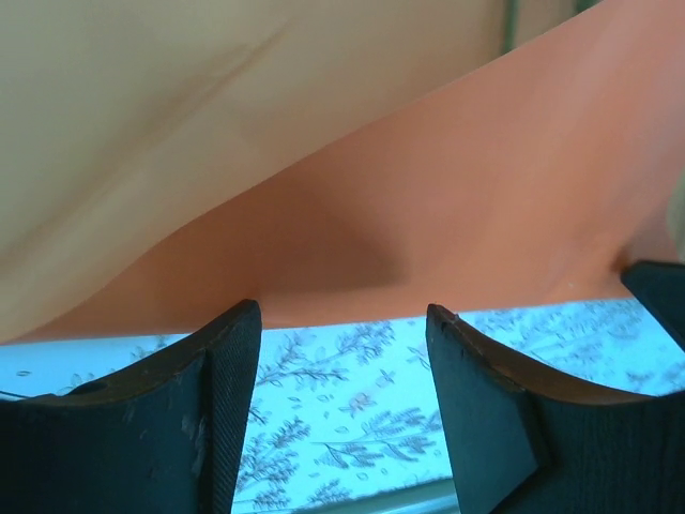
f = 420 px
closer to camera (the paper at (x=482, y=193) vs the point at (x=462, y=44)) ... The point at (x=462, y=44)
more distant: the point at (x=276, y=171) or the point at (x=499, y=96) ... The point at (x=499, y=96)
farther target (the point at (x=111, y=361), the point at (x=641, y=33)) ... The point at (x=641, y=33)
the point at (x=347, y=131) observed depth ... 15.9 cm
